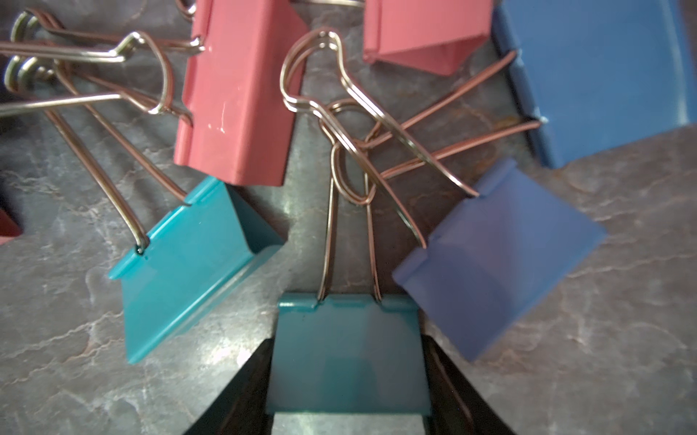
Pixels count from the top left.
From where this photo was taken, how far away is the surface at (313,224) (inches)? I'd say 3.6 in.
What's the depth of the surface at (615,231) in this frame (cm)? 8.9 cm.
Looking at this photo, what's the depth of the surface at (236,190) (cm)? Around 9.1 cm.
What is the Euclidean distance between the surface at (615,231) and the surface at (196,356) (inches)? Roughly 6.6 in in a straight line.
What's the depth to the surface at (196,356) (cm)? 10.1 cm or so.
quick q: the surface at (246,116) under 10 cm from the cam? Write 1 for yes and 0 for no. 1
